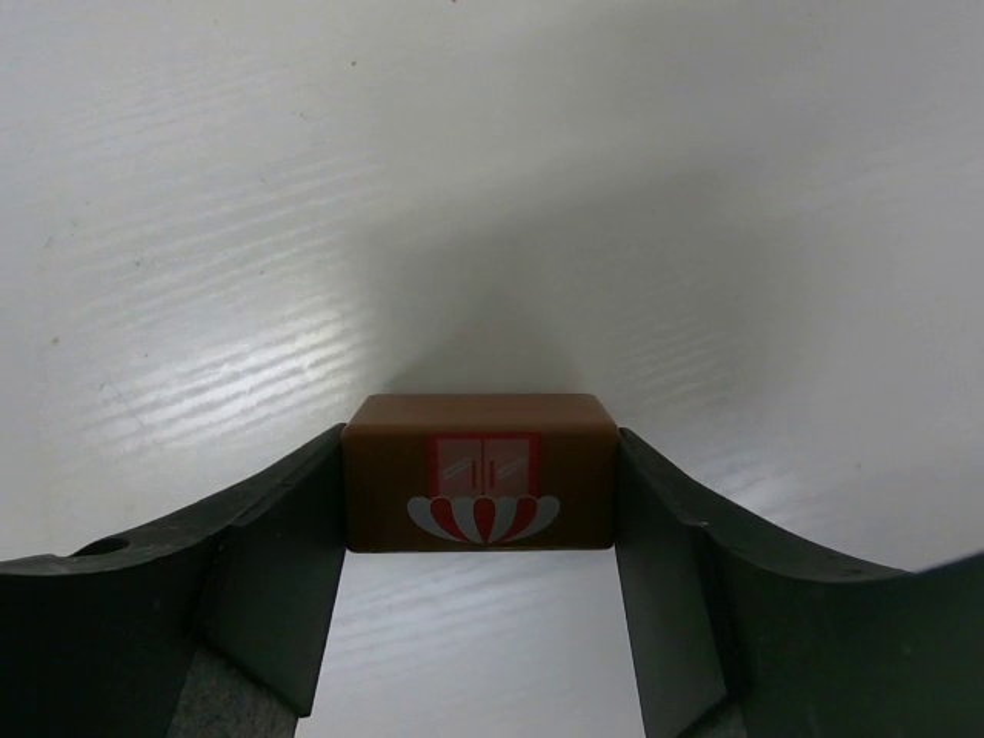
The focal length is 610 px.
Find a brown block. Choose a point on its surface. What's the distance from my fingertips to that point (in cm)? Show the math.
Where the fingertips would meet: pixel (481, 442), depth ≈ 14.9 cm
Brown block: pixel (449, 472), depth ≈ 12.7 cm
Forward = object depth − fingertip depth = 12.7 − 14.9 = -2.2 cm
Right of the fingertips ≈ -0.6 cm
Down from the fingertips ≈ 0.4 cm
Distance = √(forward² + right² + down²) = √((-2.2)² + (-0.6)² + 0.4²) = 2.3 cm
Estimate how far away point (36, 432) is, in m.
0.162
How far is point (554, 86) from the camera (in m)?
0.150
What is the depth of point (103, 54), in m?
0.145
